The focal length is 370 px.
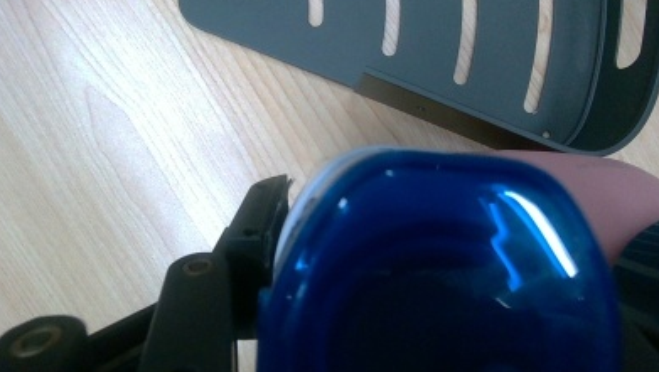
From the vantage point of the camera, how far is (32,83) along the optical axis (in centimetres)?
18.7

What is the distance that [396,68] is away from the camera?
0.193 metres

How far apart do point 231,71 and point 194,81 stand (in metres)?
0.020

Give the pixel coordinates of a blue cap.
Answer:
(432, 283)

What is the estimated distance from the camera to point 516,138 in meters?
0.174

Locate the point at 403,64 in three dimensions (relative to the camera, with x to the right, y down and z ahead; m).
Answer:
(0.039, -0.064, 0.193)

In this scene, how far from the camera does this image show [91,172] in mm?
192

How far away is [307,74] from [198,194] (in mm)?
87

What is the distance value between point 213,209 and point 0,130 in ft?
0.393

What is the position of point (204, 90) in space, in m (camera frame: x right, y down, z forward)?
(-0.066, -0.051, 0.192)

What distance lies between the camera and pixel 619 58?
183 mm

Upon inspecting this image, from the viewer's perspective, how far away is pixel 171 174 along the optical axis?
0.636 feet

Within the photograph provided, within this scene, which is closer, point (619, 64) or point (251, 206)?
point (251, 206)

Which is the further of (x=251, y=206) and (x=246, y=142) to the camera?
(x=246, y=142)

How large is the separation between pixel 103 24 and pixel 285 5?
0.314 ft

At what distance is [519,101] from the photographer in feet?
0.646

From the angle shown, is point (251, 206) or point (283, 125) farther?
point (283, 125)

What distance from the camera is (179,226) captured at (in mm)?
196
